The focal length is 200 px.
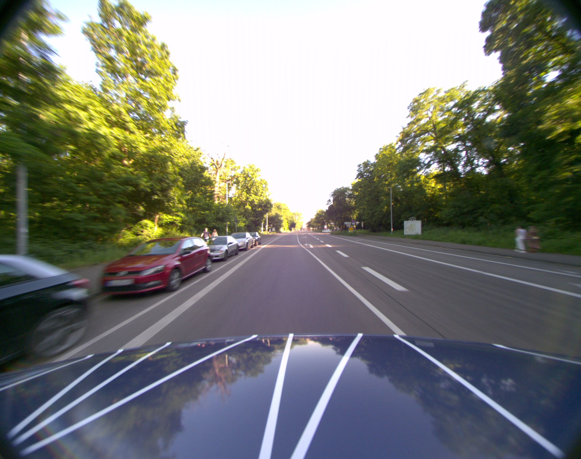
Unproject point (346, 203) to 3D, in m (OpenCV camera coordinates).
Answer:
(13.43, -6.91, 49.88)

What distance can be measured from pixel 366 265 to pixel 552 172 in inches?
651

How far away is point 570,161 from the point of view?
42.2ft

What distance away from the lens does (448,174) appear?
25.4m

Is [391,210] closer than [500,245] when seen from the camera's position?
No

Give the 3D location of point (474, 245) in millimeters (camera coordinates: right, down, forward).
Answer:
(15403, 1142, 17150)

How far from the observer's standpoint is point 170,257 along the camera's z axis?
19.2 ft

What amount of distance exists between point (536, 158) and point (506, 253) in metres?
7.98

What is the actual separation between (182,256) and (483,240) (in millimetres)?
21632

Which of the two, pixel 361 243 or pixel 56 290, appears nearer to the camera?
pixel 56 290

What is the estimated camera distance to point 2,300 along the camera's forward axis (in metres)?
2.30

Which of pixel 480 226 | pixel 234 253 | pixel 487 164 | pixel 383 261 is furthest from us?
pixel 487 164

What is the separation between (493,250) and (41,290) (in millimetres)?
20831

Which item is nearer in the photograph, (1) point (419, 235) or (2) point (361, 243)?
(2) point (361, 243)

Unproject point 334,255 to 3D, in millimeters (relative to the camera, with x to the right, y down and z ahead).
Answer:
(2558, 1414, 12101)

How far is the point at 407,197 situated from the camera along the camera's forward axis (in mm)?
35682

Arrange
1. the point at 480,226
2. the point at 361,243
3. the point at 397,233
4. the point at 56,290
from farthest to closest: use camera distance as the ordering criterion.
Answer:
1. the point at 397,233
2. the point at 480,226
3. the point at 361,243
4. the point at 56,290

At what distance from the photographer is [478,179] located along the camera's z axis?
27.3 m

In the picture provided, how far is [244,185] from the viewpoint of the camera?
176 feet

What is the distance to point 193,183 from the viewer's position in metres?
25.9

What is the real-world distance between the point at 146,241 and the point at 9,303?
596 inches

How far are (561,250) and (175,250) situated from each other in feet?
65.8

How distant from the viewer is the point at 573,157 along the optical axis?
47.0ft
